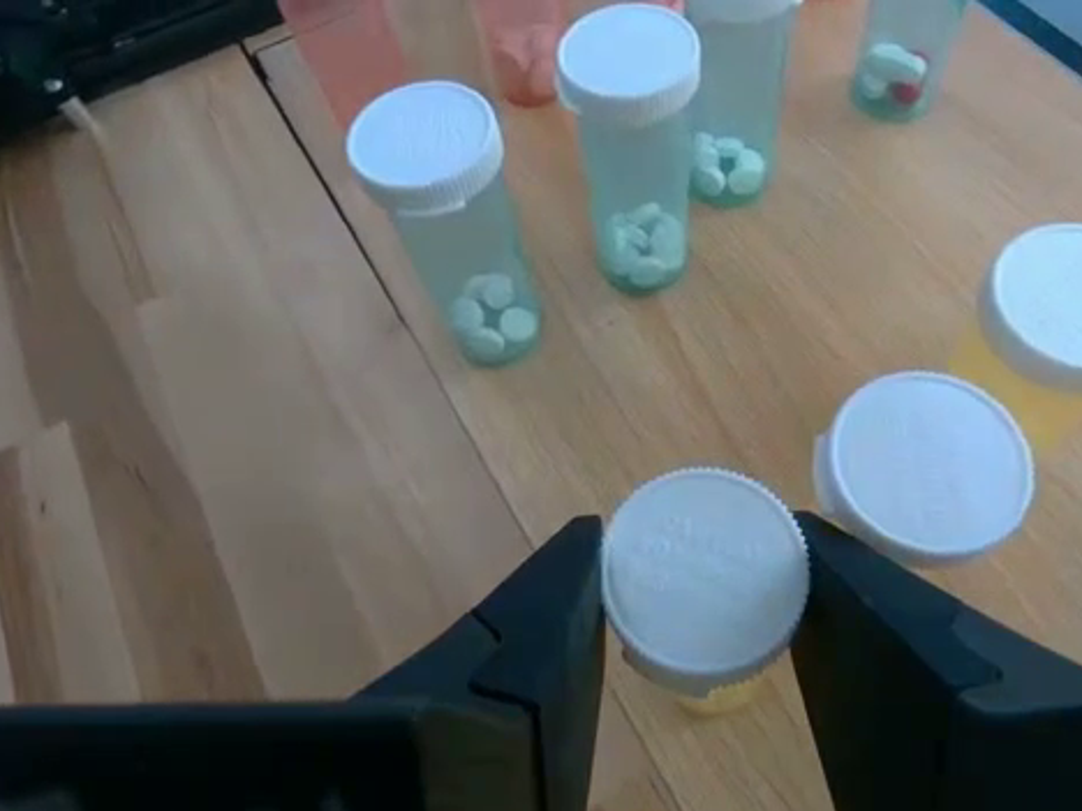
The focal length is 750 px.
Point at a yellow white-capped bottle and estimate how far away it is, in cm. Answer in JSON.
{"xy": [710, 680], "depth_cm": 8.3}
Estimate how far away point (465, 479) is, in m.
0.325
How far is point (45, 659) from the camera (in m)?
0.300
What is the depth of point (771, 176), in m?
0.198
